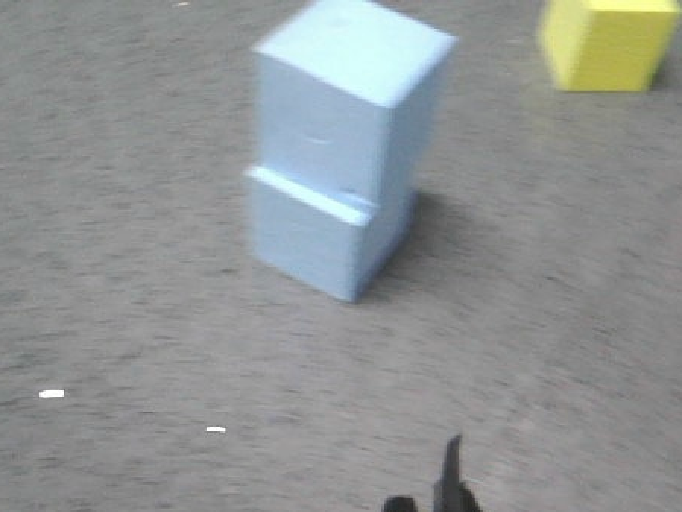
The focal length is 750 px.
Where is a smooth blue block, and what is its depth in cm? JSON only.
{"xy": [333, 243], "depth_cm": 35.2}
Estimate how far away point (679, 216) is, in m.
0.455
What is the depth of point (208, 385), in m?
0.345
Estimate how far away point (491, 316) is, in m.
0.391
